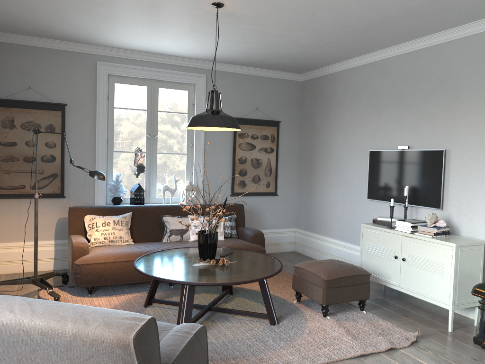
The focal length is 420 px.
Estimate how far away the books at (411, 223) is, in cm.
413.2
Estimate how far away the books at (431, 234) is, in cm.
393.6
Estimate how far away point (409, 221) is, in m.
4.135
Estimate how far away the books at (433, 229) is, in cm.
392.1
